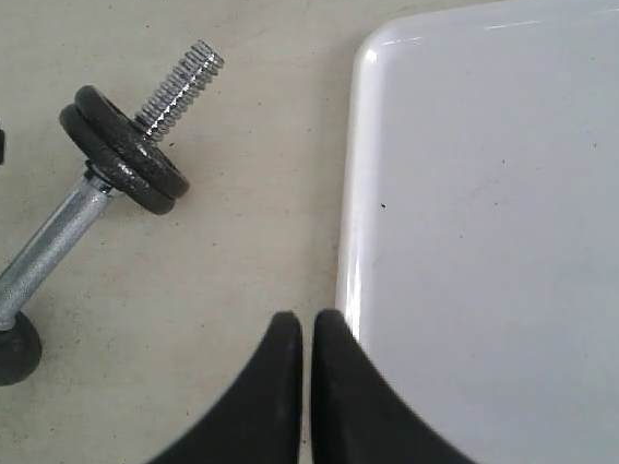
Prompt: Who is nearer to the camera, the black plate at pixel 123,149 or the surface at 284,111? Reply in plain English.
Response: The black plate at pixel 123,149, it seems.

Prompt: Would you say the surface at 528,390 lies more than 20 cm from where the camera is?
Response: yes

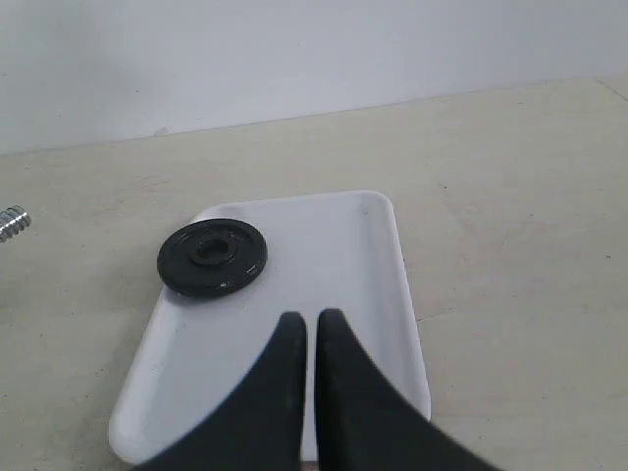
Prompt: Who is nearer to the camera, the tray at pixel 378,285 or the surface at 497,454? Reply in plain English.
Response: The surface at 497,454, it seems.

Prompt: Would you say the surface at 587,302 lies more than 20 cm from where the camera is?
Response: yes

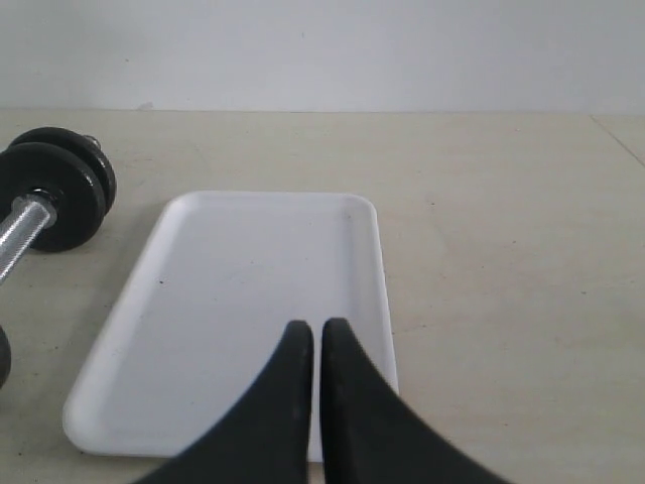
Prompt: Who is nearer to the camera, the tray at pixel 253,283 or the surface at 394,409? Reply in plain English.
Response: The surface at 394,409, it seems.

Prompt: Would you say the surface at 474,204 lies more than 20 cm from where the camera is?
Response: yes

